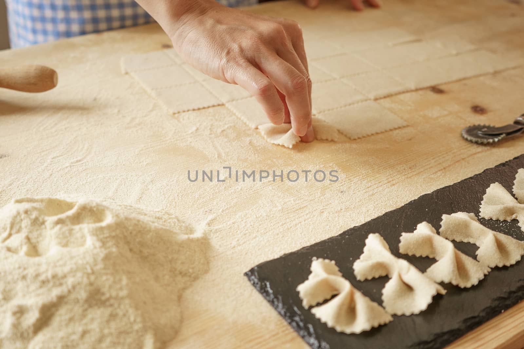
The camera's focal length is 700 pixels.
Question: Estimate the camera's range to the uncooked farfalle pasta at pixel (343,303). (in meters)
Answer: 0.429

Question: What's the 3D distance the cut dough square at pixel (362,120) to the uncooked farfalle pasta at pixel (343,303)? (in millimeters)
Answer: 250

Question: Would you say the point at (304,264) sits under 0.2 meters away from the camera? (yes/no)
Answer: No

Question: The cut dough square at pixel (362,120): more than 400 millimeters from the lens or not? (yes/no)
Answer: Yes

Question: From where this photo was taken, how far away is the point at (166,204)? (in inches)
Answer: 20.4

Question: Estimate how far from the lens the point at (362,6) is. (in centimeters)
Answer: 91.9

